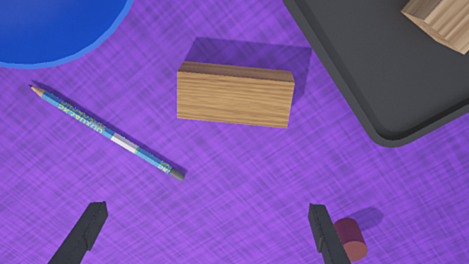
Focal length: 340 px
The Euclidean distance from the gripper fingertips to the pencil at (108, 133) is 0.172 m.
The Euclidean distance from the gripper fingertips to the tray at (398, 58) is 0.189 m.
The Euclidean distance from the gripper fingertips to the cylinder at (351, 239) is 0.203 m.
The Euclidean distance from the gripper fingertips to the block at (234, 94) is 0.116 m.
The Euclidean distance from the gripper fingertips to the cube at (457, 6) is 0.184 m.
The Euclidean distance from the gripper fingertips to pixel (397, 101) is 0.191 m.
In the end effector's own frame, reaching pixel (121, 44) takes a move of 0.074 m left, 0.040 m up and 0.143 m forward.
